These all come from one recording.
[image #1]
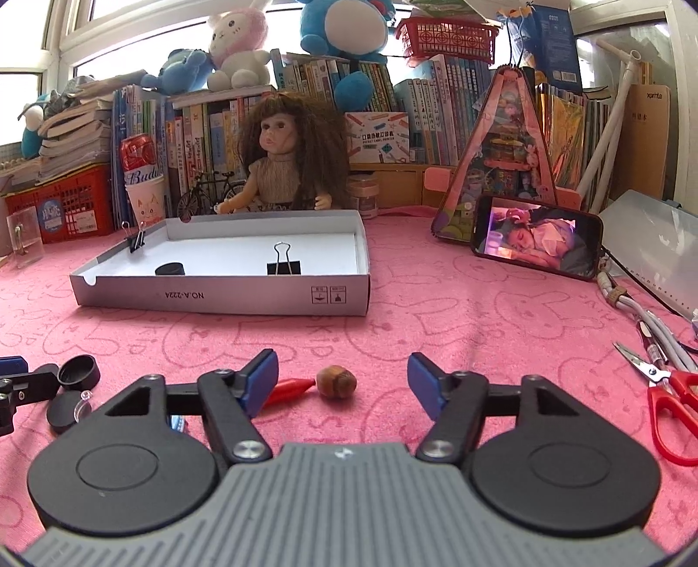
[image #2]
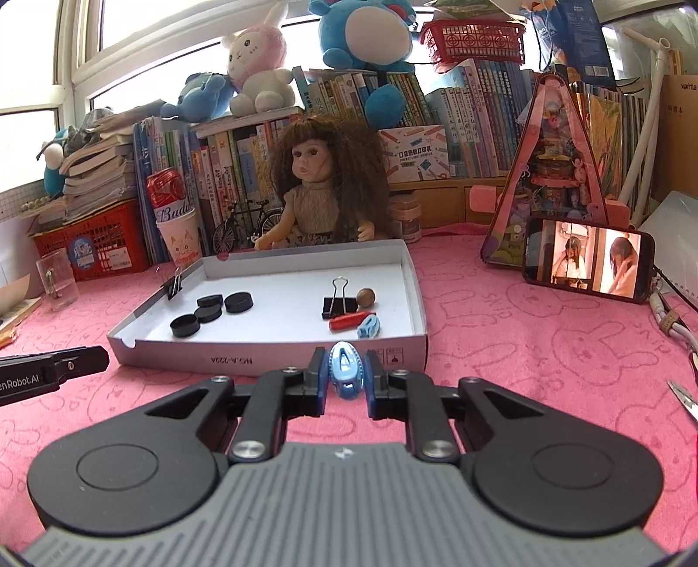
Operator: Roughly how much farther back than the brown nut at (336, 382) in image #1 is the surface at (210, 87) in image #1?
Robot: 0.377 m
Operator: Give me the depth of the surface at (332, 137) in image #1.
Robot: 0.467 m
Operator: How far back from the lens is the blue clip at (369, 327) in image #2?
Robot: 0.286 m
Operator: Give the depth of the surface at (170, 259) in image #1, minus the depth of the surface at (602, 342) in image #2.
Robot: 0.155 m
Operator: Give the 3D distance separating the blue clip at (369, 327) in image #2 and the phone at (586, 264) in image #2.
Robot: 0.265 m
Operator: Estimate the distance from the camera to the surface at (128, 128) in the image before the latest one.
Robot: 0.499 m
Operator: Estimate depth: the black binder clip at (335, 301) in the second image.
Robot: 0.337 m
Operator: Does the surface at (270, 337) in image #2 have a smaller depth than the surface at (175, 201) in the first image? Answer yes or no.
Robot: yes
